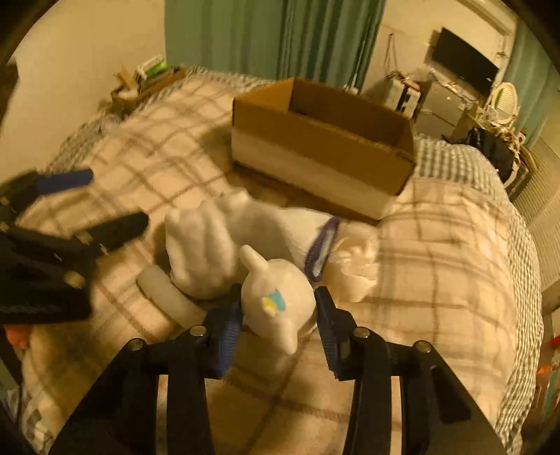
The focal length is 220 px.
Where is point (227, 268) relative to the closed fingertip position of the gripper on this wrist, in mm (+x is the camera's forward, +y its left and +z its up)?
(4, 34, 15)

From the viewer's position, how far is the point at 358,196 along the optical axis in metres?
0.230

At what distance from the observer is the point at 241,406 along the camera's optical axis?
0.298 feet

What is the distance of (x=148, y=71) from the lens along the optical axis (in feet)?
1.291

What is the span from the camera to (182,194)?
0.660ft

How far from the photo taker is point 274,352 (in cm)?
11.8

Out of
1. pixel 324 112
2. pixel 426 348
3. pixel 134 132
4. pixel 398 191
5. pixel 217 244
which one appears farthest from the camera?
pixel 324 112

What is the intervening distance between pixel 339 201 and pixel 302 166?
2.39 inches

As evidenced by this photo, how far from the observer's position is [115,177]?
0.585ft

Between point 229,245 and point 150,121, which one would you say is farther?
point 150,121

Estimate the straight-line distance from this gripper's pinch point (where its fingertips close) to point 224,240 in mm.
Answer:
49

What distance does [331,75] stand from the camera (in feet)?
5.657

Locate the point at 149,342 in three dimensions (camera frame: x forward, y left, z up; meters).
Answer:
(0.119, 0.092, -0.076)

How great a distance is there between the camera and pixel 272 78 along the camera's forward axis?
6.037 ft

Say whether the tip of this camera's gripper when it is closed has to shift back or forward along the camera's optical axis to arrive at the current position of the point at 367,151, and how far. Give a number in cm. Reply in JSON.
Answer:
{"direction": "forward", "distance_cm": 5.7}

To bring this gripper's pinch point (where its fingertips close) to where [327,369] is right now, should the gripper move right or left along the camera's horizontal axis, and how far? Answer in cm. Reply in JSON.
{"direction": "right", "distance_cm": 2.7}

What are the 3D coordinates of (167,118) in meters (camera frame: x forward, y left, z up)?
(0.264, 0.173, 0.179)

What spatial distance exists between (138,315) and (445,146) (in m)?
0.561

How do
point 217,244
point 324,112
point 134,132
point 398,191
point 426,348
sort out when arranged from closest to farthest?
point 426,348 < point 217,244 < point 398,191 < point 134,132 < point 324,112

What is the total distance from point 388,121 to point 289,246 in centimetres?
32.0

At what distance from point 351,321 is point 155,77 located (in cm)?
67.1

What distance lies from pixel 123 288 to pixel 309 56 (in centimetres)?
242.4

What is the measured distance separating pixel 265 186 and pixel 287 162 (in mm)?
63

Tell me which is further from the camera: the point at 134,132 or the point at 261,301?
the point at 134,132

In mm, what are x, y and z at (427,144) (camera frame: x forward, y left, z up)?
(352, -316, 192)

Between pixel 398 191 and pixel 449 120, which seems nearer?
pixel 398 191

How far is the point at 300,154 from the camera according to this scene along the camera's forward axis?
22.2cm
